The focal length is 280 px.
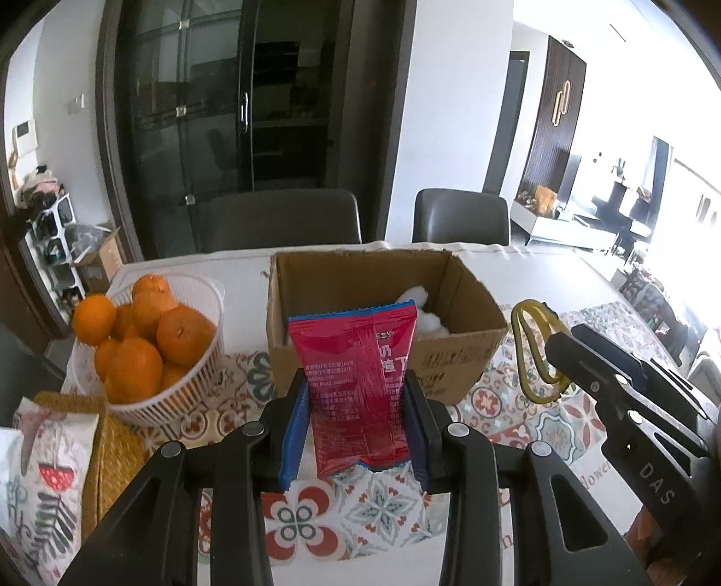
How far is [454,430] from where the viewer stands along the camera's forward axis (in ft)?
0.247

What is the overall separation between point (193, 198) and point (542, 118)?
3038 mm

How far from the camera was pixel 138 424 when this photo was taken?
249 mm

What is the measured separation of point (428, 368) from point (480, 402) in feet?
0.528

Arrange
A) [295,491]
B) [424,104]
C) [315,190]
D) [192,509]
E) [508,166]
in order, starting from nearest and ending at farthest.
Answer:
1. [192,509]
2. [295,491]
3. [315,190]
4. [424,104]
5. [508,166]

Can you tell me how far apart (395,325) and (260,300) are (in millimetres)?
408

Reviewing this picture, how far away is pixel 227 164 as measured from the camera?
1.234 metres

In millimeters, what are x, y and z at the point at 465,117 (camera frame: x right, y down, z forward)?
(566, -949, 1239)

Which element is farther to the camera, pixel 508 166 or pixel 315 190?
pixel 508 166

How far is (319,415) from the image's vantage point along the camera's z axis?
0.354ft

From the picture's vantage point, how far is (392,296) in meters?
0.387

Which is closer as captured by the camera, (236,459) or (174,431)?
(236,459)

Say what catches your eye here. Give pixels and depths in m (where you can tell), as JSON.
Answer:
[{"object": "open cardboard box", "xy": [460, 356], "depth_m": 0.261}, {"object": "woven mat", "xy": [114, 444]}, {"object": "printed cloth pouch", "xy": [41, 490]}, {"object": "red snack packet", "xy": [359, 389], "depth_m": 0.107}]

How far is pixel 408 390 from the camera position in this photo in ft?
0.335

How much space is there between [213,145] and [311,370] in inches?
58.45

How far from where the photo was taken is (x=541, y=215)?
2258 mm

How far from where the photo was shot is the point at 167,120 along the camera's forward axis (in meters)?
0.978

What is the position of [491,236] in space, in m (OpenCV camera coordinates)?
(0.416, -0.182, 0.819)
